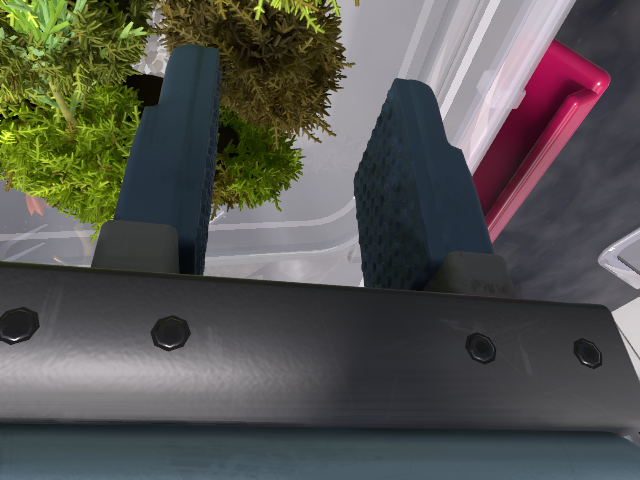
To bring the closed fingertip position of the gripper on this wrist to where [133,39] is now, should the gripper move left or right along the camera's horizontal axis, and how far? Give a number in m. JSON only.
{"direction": "left", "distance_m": 0.042}

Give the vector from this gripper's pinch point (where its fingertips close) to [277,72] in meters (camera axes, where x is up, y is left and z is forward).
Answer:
(0.015, 0.005, 0.005)

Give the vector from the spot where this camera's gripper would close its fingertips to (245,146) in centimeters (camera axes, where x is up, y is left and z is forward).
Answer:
(-0.1, 1.7, 2.4)

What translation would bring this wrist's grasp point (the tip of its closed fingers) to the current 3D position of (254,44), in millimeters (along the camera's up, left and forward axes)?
(22, 11, 3)

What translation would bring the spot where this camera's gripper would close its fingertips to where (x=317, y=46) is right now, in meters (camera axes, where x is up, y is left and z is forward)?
(0.023, -0.005, 0.007)

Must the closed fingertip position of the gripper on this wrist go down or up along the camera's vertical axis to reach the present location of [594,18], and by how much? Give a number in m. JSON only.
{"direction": "up", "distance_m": 0.102}

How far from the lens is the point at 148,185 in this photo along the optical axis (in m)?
0.082

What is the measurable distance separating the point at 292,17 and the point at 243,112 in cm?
3.2

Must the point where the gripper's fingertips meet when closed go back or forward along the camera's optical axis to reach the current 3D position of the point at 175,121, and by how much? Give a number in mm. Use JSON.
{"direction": "back", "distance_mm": 36}

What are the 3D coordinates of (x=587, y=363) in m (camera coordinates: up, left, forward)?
(-0.018, -0.040, 0.073)

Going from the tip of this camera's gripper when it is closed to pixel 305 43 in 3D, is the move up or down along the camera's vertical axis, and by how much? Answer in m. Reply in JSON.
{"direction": "up", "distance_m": 0.021}

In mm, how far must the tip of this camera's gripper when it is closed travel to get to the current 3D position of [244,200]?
35

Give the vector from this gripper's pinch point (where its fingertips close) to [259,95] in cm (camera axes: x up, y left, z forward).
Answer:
(0.9, 1.0, 0.6)

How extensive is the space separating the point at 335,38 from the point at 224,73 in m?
0.035

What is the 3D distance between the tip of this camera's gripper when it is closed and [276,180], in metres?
0.031

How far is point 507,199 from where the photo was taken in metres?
0.136

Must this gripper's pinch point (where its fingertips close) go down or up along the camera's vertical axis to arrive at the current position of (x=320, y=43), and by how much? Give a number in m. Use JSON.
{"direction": "up", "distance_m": 0.025}

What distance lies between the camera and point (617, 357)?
0.245 ft

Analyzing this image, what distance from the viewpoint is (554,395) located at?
0.225ft

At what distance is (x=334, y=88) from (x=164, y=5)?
53 millimetres
